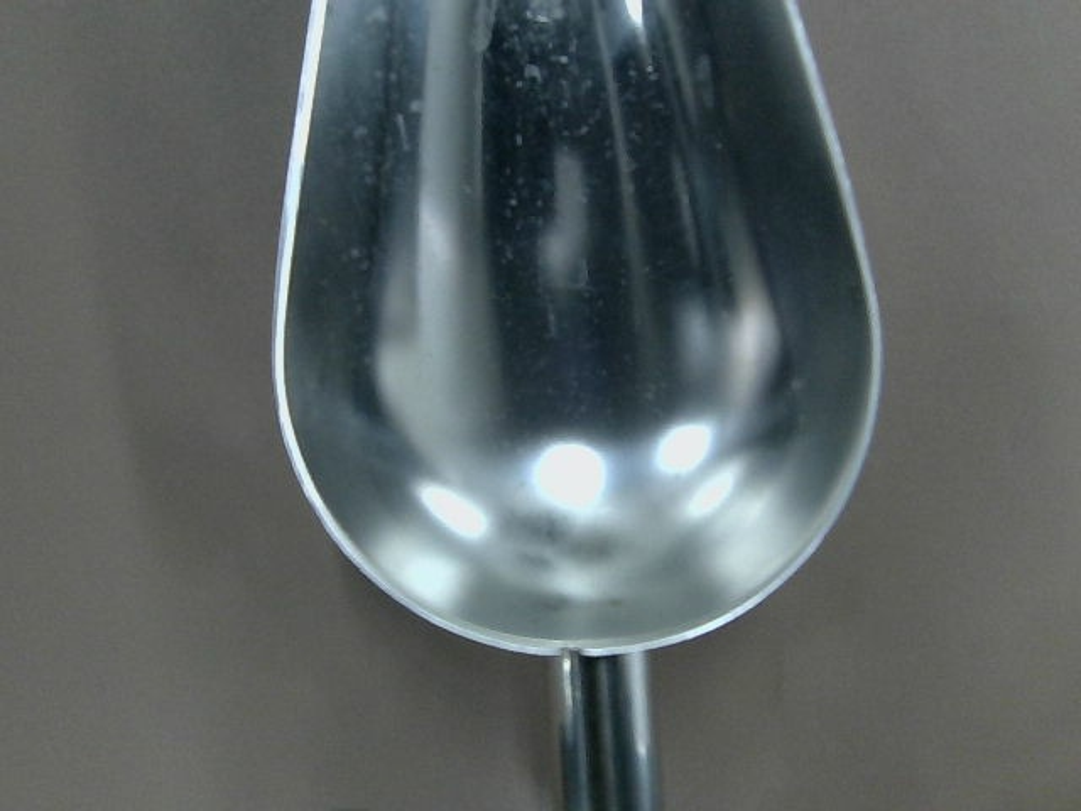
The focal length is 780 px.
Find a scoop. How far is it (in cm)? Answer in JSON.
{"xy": [576, 316], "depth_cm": 15.6}
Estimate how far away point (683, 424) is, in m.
0.160
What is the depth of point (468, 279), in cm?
15.6
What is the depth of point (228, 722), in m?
0.179
